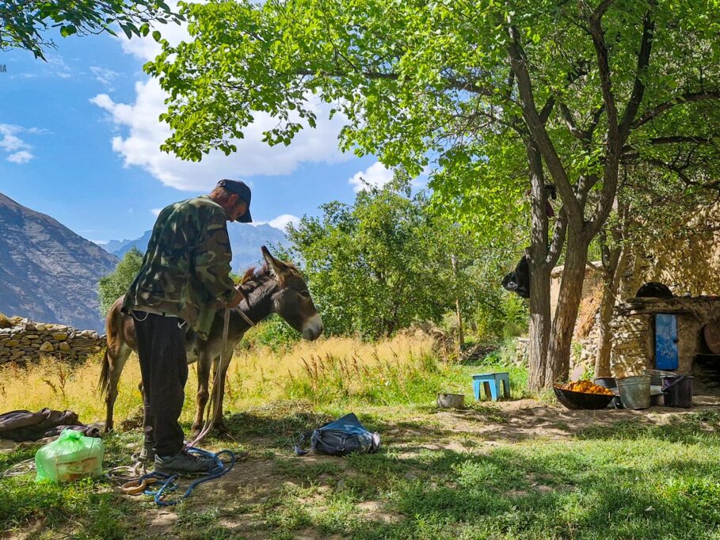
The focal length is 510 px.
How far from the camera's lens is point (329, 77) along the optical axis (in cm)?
884

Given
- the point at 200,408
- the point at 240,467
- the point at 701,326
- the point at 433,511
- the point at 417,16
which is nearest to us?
the point at 433,511

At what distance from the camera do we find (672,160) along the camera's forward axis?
1094cm

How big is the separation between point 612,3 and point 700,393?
26.9 feet

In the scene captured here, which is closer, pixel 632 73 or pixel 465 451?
pixel 465 451

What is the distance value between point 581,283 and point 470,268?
36.8ft

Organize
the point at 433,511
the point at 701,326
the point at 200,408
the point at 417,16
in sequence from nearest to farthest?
1. the point at 433,511
2. the point at 200,408
3. the point at 417,16
4. the point at 701,326

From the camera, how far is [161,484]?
4.22 metres

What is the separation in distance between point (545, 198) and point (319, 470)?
24.6ft

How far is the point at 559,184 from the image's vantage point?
9.11 meters

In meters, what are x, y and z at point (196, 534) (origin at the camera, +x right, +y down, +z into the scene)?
(-1.05, 1.70, 3.24)

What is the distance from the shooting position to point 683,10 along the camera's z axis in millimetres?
7306

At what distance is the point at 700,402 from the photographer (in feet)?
30.4

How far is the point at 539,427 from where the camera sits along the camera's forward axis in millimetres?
7163

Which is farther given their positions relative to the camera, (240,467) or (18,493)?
(240,467)

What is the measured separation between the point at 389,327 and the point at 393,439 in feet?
41.4

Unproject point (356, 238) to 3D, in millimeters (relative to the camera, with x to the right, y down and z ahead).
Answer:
(-125, -1116, 18257)

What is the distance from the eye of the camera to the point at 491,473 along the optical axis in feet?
14.6

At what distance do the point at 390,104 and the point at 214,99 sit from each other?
3094 mm

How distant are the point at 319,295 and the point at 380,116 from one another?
905 cm

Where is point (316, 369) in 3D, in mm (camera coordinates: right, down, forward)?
(-811, 1837, 9422)

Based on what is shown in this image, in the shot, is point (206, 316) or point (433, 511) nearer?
point (433, 511)

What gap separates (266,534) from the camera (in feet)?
10.7
